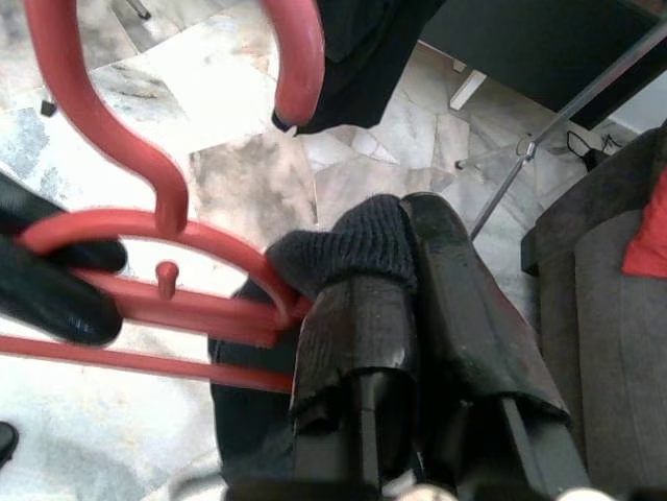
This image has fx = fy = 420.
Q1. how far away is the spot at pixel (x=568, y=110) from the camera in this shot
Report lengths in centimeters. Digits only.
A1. 84.0

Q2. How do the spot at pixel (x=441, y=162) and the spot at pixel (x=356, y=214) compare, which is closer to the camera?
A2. spot at pixel (x=356, y=214)

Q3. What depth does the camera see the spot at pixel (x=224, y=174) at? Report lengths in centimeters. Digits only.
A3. 97.5

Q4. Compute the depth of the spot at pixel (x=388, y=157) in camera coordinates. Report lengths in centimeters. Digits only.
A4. 115.1

